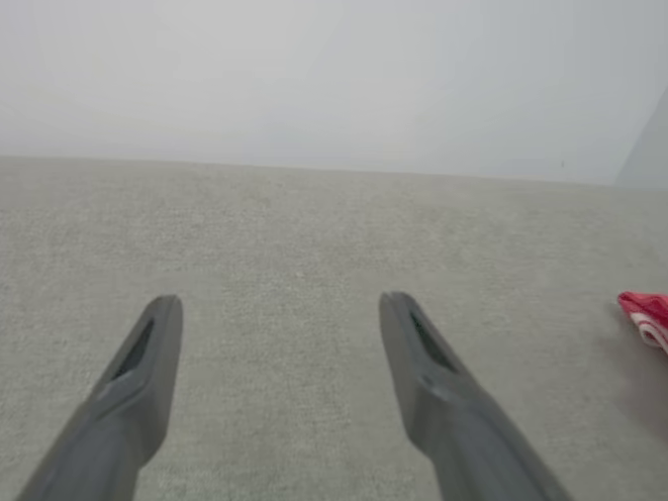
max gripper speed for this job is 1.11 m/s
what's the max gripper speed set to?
1.11 m/s

Tell me how far into the scene point column 237, row 118 sits, measured from the camera. In inches, please. Round it. Format: JSON
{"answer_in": 22}

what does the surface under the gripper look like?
it's a flat grey surface with a carpet-like texture.

Distance of point column 28, row 123 from the lens in inches? Round it. Format: JSON
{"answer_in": 19}

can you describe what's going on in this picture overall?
two dark grey gripper fingers reach in from the bottom over a mostly empty grey, textured surface. a red and white item that looks like folded cloth is partly cut off at the right edge. behind it all is a plain pale wall, with what looks like a corner at the far right.

